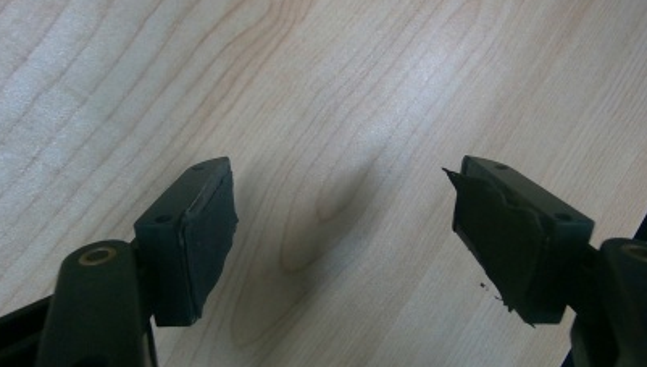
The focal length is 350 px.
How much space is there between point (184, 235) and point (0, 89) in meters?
0.080

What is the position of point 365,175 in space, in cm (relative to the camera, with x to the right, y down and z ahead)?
(1.5, -0.3, 12.7)

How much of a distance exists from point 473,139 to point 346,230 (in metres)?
0.062

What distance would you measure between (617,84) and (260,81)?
156mm

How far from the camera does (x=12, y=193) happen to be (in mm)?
100

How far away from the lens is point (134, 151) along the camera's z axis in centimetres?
10.8

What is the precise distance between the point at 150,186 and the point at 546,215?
0.107 metres

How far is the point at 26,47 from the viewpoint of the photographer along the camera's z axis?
10.0cm

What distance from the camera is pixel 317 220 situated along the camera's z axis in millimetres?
123

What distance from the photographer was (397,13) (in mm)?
127

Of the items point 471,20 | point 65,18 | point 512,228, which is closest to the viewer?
point 512,228

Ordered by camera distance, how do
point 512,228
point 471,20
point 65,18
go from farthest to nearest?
point 471,20
point 65,18
point 512,228

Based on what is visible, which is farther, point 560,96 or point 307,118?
point 560,96

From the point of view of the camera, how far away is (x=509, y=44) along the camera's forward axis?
14.0 centimetres

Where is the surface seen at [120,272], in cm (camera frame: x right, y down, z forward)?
(-3.7, 1.6, 6.3)

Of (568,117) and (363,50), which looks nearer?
(363,50)

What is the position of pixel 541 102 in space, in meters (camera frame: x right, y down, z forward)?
(0.090, -0.033, 0.145)

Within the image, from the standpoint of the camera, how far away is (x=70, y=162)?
0.340 ft

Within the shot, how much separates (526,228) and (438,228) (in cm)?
6.3

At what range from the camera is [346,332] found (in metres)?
0.128

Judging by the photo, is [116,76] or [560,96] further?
[560,96]

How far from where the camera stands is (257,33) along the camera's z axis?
0.115 m
